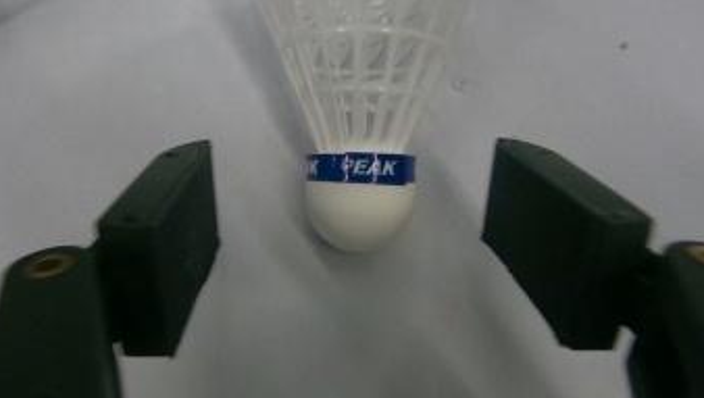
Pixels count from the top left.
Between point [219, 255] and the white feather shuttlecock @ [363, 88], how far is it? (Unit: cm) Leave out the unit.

6

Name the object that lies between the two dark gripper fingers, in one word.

Shuttlecock

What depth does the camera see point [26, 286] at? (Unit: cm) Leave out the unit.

6

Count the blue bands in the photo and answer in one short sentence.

There is one blue band.

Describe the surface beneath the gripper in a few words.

A plain, pale grey-white surface

